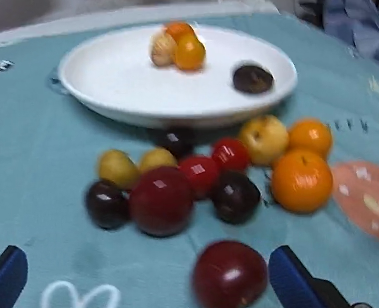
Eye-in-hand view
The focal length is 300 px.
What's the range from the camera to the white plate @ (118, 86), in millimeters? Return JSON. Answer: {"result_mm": 318}
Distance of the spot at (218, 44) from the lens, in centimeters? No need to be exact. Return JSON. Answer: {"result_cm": 40}
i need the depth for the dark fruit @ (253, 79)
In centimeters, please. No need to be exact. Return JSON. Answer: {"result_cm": 29}
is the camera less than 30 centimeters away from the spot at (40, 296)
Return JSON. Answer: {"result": true}
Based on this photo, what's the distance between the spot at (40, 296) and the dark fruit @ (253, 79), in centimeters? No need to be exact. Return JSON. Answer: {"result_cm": 26}
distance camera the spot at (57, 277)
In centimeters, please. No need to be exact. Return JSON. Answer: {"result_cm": 15}
